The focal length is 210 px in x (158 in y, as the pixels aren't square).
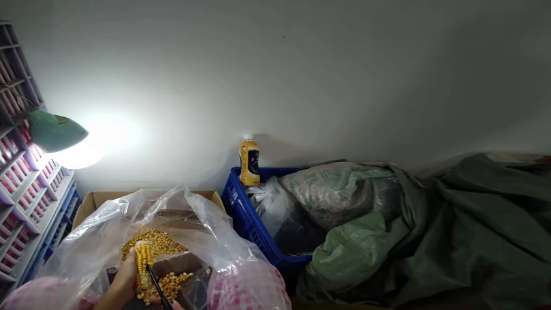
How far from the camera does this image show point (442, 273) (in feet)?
1.522

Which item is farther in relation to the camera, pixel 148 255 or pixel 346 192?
pixel 346 192

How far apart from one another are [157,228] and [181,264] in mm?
287

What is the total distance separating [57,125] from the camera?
0.303 meters

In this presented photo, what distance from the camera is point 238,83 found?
73.9 centimetres

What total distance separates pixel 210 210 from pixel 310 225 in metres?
0.388

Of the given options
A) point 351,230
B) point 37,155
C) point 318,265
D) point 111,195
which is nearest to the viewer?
point 37,155

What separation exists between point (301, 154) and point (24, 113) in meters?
0.826

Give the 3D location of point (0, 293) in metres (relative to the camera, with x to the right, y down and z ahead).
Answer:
(-0.404, 0.274, 0.169)

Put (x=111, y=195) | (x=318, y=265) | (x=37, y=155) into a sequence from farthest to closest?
1. (x=111, y=195)
2. (x=318, y=265)
3. (x=37, y=155)

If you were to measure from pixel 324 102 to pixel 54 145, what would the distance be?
801 millimetres

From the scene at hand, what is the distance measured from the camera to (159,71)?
0.627 metres

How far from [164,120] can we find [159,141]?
0.093 meters

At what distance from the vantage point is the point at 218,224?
421 mm

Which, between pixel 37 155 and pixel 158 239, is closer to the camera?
pixel 37 155

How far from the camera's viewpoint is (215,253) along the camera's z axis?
36.4 centimetres

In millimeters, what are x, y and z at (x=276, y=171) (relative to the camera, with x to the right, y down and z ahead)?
(5, 85, 875)

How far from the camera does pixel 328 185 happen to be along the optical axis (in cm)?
66.7

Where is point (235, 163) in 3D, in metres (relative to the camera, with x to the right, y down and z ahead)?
(-0.143, 0.039, 0.797)

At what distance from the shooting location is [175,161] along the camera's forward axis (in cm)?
71.3

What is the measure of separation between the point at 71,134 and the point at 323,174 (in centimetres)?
66.8

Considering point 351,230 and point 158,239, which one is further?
point 158,239

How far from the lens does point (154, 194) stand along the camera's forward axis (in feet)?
1.863
